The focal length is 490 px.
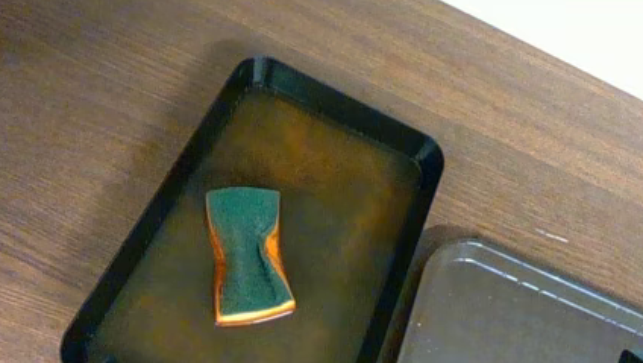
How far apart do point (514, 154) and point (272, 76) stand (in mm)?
248

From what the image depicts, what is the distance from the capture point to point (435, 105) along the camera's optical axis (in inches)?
19.17

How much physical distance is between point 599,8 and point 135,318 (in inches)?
19.98

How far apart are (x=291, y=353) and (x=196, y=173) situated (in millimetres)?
159

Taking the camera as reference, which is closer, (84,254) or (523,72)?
(84,254)

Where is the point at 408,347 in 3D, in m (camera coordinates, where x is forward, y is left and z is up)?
(0.379, -0.069, -0.131)

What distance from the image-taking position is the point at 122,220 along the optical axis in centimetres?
38.1

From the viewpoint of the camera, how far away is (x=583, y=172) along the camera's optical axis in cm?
49.1

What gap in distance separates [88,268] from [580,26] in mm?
514

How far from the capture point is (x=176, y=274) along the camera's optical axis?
14.51 inches

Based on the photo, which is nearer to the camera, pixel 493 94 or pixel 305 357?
pixel 305 357

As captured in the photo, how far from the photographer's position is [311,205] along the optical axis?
1.352 feet

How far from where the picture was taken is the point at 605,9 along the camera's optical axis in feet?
1.565

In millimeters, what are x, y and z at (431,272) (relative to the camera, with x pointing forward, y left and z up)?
(407, -94, -77)

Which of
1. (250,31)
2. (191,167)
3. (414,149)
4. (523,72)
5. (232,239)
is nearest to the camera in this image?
(232,239)

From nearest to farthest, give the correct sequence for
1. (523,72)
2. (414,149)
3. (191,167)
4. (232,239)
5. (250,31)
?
(232,239) < (191,167) < (414,149) < (250,31) < (523,72)

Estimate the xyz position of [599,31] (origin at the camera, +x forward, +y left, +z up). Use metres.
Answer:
(0.500, -0.295, 0.160)

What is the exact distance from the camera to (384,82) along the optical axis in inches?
19.12

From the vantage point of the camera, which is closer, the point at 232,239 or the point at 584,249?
the point at 232,239

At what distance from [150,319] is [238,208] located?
0.098m

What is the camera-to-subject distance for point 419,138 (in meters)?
0.420

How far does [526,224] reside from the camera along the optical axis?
0.451m

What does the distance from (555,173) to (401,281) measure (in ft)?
0.730
